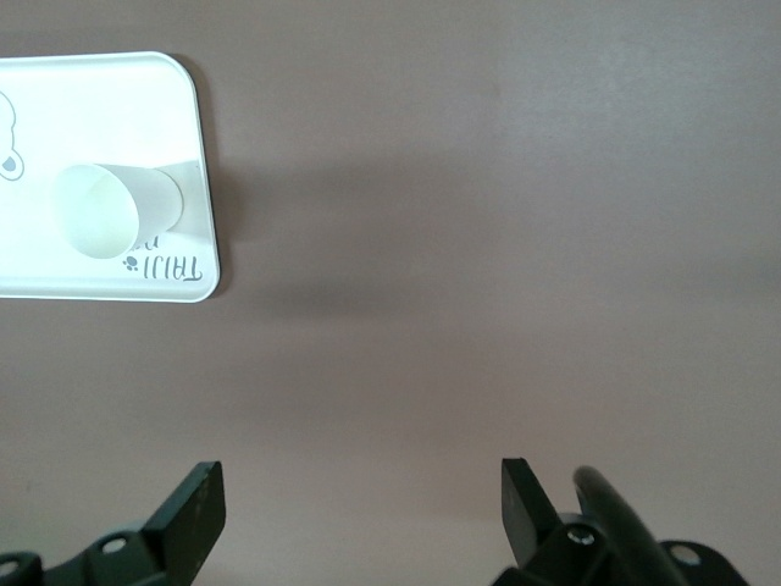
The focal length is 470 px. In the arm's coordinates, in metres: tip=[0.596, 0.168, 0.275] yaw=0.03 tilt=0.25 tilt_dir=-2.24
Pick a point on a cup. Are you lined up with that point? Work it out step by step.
Cup: pixel (110, 208)
Going straight down, the gripper lands at: (427, 268)
Gap right in the picture ≈ -0.281 m
Gap up in the picture ≈ 0.057 m
Picture right, in the arm's axes = (cos(yaw), sin(yaw)) = (cos(0.03), sin(0.03)) = (1.000, 0.030)
Picture up, in the arm's axes = (-sin(yaw), cos(yaw)) = (-0.030, 1.000)
Move = gap right · picture right + gap up · picture up = -0.281 · (1.000, 0.030) + 0.057 · (-0.030, 1.000) = (-0.283, 0.049) m
New position = tip + move = (0.596, 0.168) + (-0.283, 0.049) = (0.313, 0.217) m
Distance to move = √((-0.283)² + 0.049²) = 0.287 m
Lined up (within 0.02 m)? 0.287 ≥ 0.02, so no
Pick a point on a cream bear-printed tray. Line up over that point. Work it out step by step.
Cream bear-printed tray: pixel (123, 109)
Going straight down, the gripper lands at: (427, 268)
Gap right in the picture ≈ -0.268 m
Gap up in the picture ≈ 0.141 m
Picture right, in the arm's axes = (cos(yaw), sin(yaw)) = (cos(0.03), sin(0.03)) = (1.000, 0.030)
Picture up, in the arm's axes = (-sin(yaw), cos(yaw)) = (-0.030, 1.000)
Move = gap right · picture right + gap up · picture up = -0.268 · (1.000, 0.030) + 0.141 · (-0.030, 1.000) = (-0.272, 0.133) m
New position = tip + move = (0.596, 0.168) + (-0.272, 0.133) = (0.324, 0.301) m
Distance to move = √((-0.272)² + 0.133²) = 0.303 m
Lined up before the move (within 0.02 m)? 0.303 ≥ 0.02, so no
